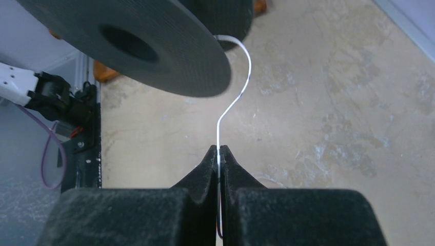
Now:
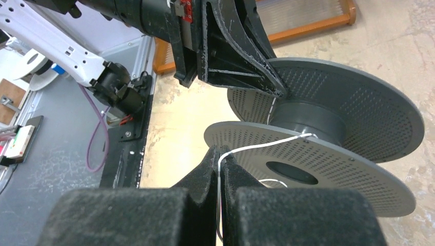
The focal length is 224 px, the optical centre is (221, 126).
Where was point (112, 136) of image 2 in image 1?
[66, 150]
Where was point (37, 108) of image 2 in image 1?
out of view
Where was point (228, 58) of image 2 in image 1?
hidden
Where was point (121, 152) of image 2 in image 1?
[77, 163]
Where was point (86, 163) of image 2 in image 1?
[42, 183]
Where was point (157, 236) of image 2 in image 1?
on the gripper
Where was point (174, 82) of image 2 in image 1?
[118, 86]
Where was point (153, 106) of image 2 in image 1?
[101, 113]
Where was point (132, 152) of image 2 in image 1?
[88, 161]
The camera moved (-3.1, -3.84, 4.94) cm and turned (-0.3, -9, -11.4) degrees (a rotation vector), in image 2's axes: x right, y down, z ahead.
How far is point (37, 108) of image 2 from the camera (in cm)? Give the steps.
Match in image 1: out of view, so can't triangulate
Depth ≈ 78.2 cm
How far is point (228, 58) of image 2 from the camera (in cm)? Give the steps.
Match in image 1: hidden, so can't triangulate
Depth ≈ 19.7 cm
